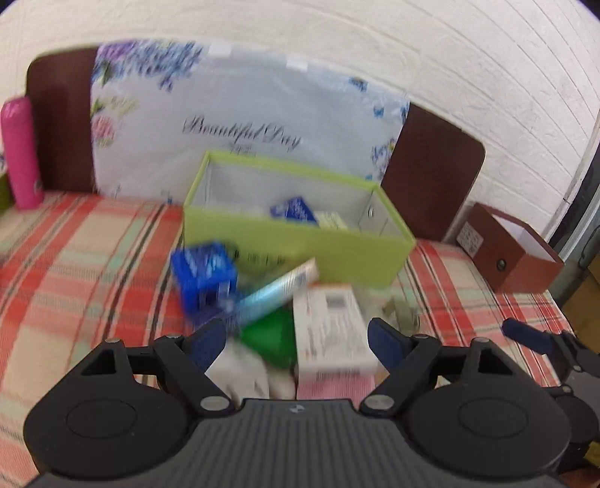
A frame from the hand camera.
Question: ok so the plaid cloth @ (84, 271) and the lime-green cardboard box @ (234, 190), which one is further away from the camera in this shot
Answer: The lime-green cardboard box.

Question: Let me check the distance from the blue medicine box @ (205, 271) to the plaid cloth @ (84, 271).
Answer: 17.0 cm.

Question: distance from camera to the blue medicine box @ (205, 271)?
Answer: 25.7 cm.

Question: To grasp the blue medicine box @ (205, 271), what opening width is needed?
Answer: 5.8 cm.

